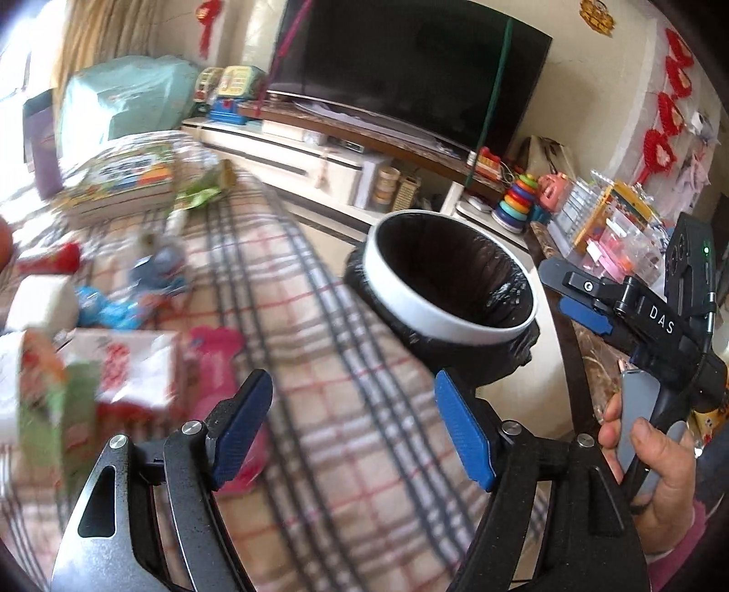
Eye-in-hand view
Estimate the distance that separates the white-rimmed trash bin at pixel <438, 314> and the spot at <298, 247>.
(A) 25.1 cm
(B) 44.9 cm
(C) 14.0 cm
(C) 14.0 cm
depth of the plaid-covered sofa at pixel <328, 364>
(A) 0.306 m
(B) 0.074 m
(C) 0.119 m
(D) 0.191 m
(D) 0.191 m
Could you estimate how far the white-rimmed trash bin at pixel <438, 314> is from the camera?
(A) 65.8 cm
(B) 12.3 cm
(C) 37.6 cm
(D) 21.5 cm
(D) 21.5 cm
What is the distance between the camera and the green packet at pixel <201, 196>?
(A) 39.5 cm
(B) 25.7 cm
(B) 25.7 cm
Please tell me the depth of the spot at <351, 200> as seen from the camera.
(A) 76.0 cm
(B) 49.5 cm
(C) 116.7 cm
(C) 116.7 cm
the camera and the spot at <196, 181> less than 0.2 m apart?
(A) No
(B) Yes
(A) No
